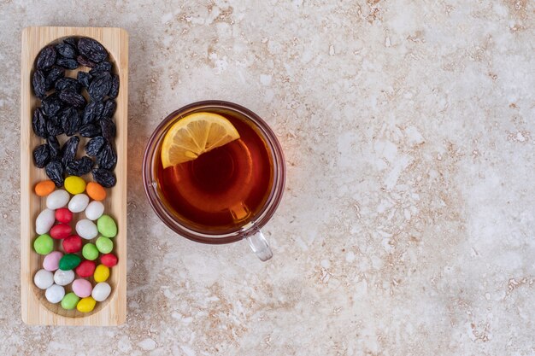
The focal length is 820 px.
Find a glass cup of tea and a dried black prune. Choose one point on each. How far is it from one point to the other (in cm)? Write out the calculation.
Glass cup of tea: at (214, 173), depth ≈ 52.1 cm
Dried black prune: at (69, 150), depth ≈ 53.5 cm
Offset across the image ≈ 9.7 cm
Depth offset = 53.5 - 52.1 = 1.4 cm
Straight-line distance = √(offset across the image² + depth offset²) = √(9.7² + 1.4²) = 9.8 cm
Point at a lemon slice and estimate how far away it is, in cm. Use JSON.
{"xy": [196, 137], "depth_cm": 50.9}
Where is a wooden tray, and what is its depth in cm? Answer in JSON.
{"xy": [33, 176], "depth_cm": 53.8}
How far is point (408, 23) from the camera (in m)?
0.564
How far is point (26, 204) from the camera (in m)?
0.536
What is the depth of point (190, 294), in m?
0.563
